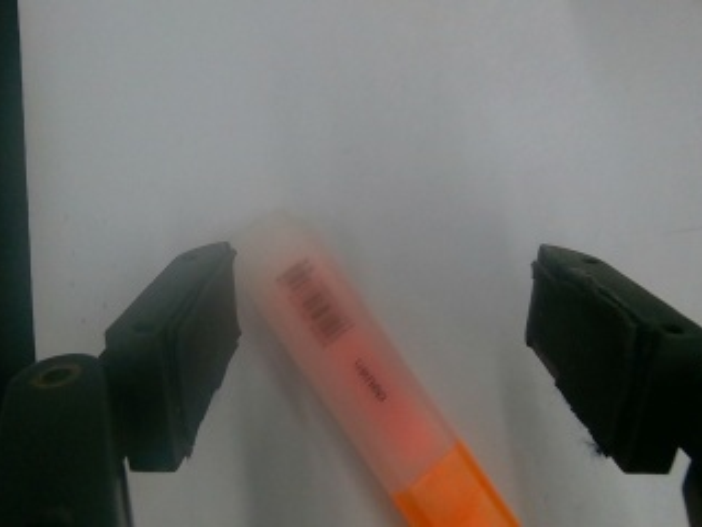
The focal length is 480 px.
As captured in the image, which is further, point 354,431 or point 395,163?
point 395,163

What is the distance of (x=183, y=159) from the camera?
0.147 m

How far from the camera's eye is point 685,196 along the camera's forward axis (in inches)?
7.19

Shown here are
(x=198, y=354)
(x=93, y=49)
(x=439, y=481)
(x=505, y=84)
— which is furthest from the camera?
(x=505, y=84)

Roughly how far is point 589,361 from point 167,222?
116 mm

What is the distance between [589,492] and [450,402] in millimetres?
53

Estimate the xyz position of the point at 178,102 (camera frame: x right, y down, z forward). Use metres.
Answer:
(-0.055, -0.051, 0.150)

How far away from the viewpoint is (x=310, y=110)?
159mm

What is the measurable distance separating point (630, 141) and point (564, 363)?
0.426 feet

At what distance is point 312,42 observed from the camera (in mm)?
164

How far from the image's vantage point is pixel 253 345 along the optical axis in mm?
139

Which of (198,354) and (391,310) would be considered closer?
(198,354)

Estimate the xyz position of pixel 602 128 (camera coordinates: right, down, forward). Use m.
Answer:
(0.095, -0.051, 0.181)

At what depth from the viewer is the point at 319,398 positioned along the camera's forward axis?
140 millimetres

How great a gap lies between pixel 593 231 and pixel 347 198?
0.294ft

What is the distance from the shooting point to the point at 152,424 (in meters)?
0.070

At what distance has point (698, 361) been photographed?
0.231 feet

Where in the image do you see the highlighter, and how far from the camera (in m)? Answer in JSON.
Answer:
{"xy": [354, 372], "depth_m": 0.130}
